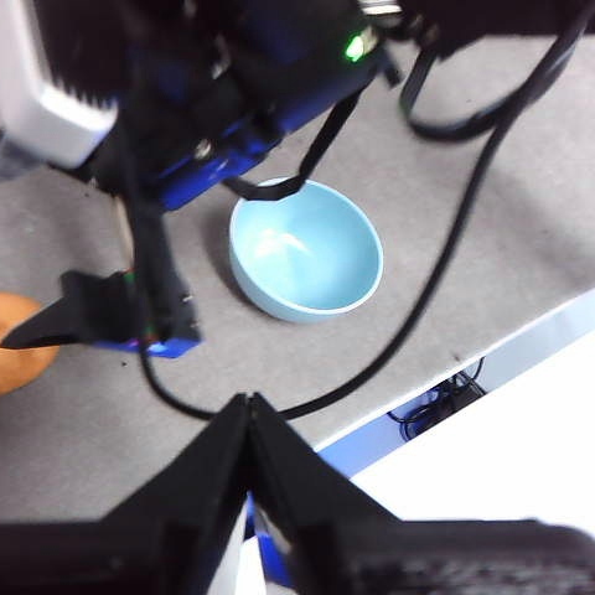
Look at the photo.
**What's the sideways correction so the jaws line up with the blue bowl located at (305, 251) (metres)? No need to be exact.**
Right: 0.05m

**What's the approach-axis offset to the blue bowl located at (305, 251) from the fingertips (metres)? No need to be exact.**
0.35m

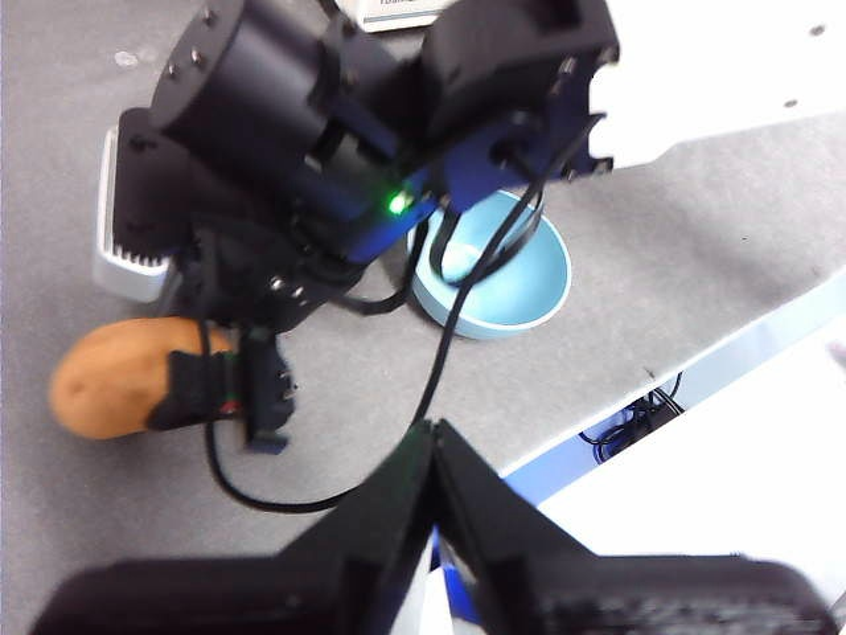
**What's the sideways correction so the jaws line up with the potato located at (110, 380) (metres)? No need to be exact.**
Left: 0.17m

**What's the approach-axis offset to the potato located at (110, 380) from the fingertips (metres)? No need to be exact.**
0.17m

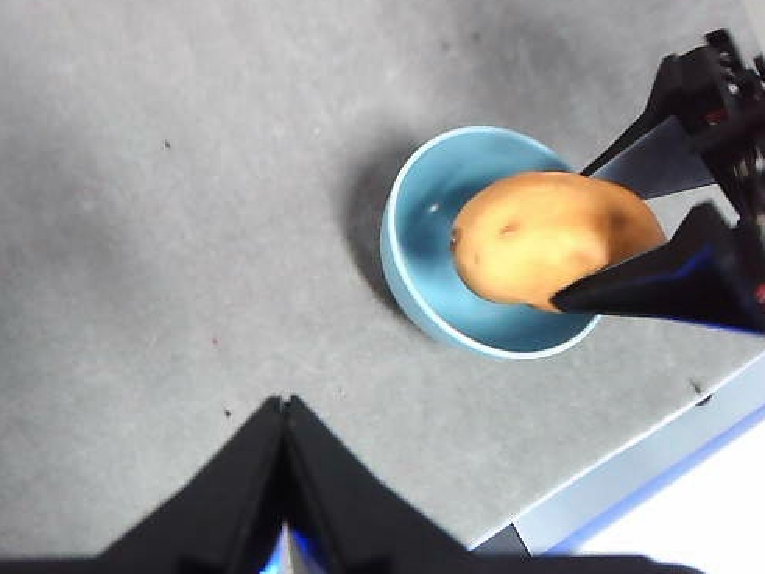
**What's the sideways correction so the jaws line up with the blue bowl located at (463, 159) (metres)? No need to be exact.**
Right: 0.09m

**What's the approach-axis offset to the potato located at (536, 230) from the fingertips (metres)? No need to be exact.**
0.16m

